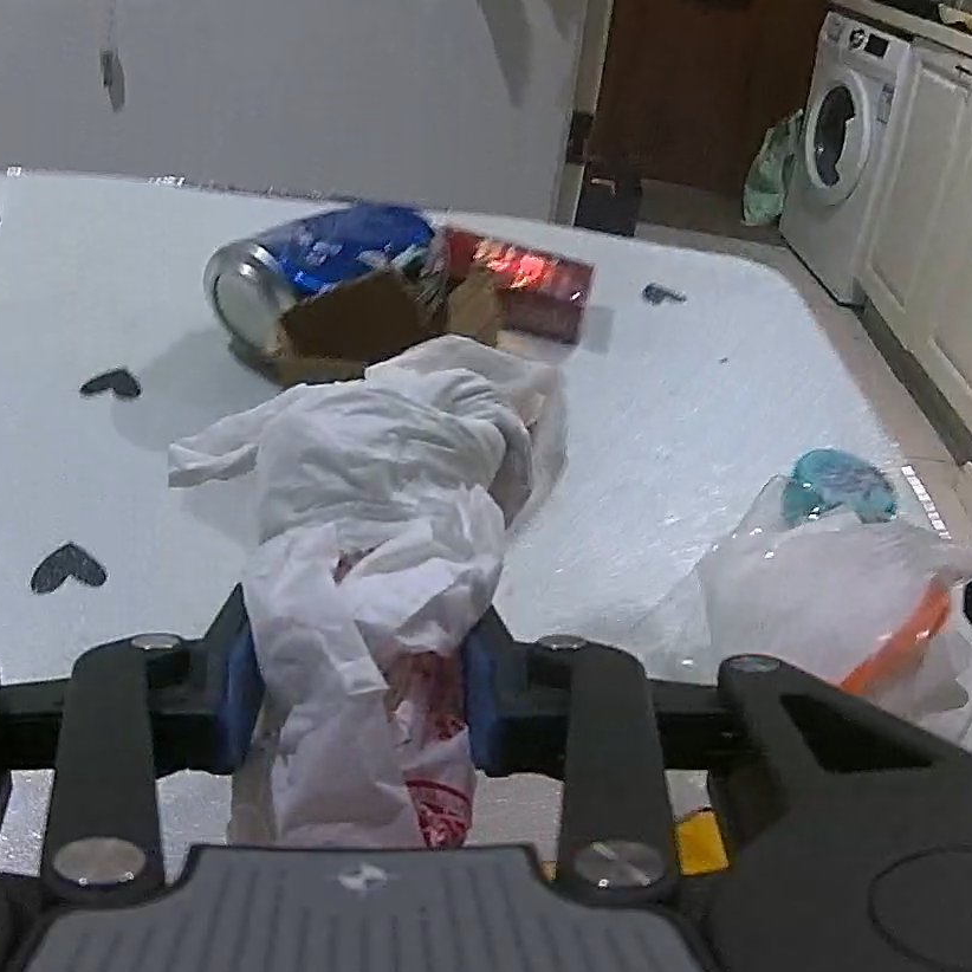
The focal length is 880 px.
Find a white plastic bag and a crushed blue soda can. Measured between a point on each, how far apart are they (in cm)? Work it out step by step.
White plastic bag: pixel (391, 484), depth ≈ 14.8 cm
Crushed blue soda can: pixel (253, 280), depth ≈ 36.4 cm
Offset in the image plane ≈ 8.0 cm
Depth offset = 36.4 - 14.8 = 21.6 cm
Distance = sqrt(offset in the image plane^2 + depth offset^2) = sqrt(8.0^2 + 21.6^2) = 23.0 cm
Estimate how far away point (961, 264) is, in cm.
173.0
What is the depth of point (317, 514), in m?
0.144
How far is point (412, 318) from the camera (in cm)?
34.7
